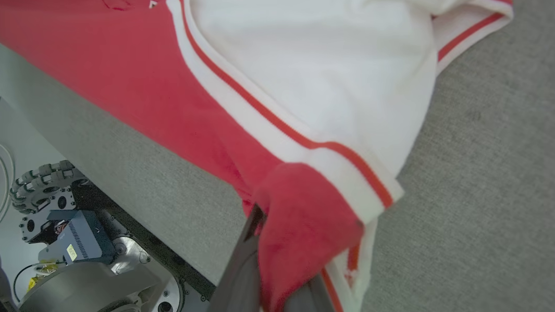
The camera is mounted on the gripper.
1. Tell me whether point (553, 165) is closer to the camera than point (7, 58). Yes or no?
yes
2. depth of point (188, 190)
17 cm
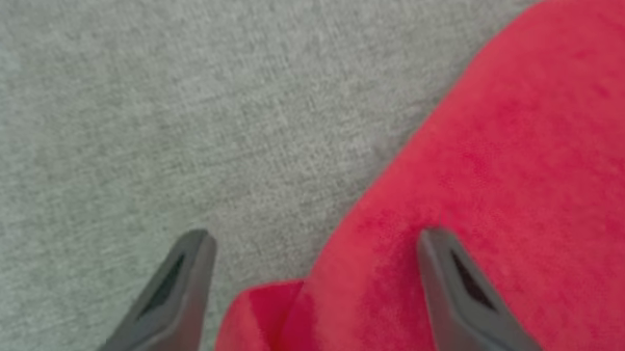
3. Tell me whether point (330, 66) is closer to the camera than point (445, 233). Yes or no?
no
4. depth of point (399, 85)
12 cm
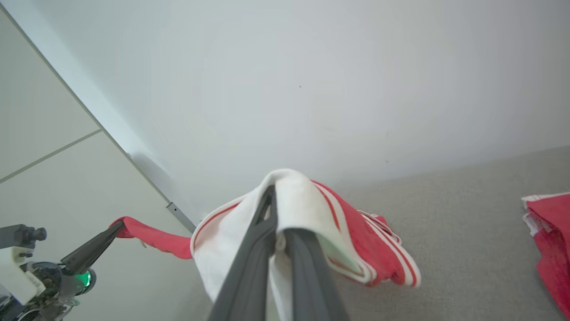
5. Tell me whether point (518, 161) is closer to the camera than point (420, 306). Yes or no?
no
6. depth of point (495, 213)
30 cm
